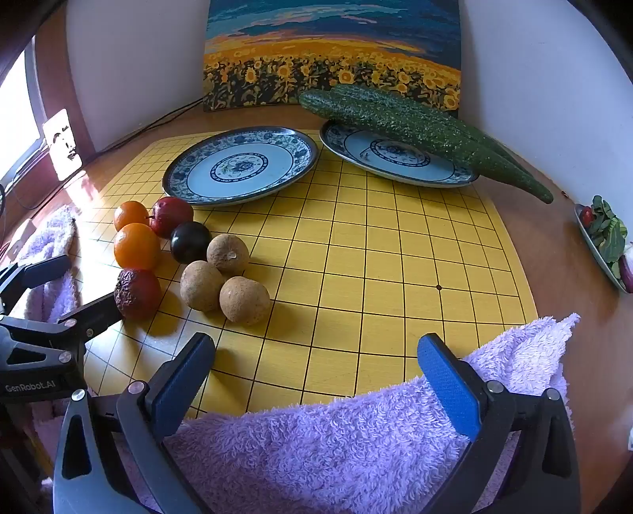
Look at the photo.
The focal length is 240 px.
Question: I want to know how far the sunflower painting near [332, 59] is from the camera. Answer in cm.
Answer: 31.1 centimeters

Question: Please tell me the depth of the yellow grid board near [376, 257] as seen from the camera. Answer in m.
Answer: 0.149 meters

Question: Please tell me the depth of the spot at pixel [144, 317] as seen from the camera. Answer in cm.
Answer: 10.9 centimeters

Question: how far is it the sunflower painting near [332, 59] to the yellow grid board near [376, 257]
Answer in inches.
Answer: 15.3 inches

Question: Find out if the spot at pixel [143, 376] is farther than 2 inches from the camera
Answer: yes

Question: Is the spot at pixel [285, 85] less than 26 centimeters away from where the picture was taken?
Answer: no

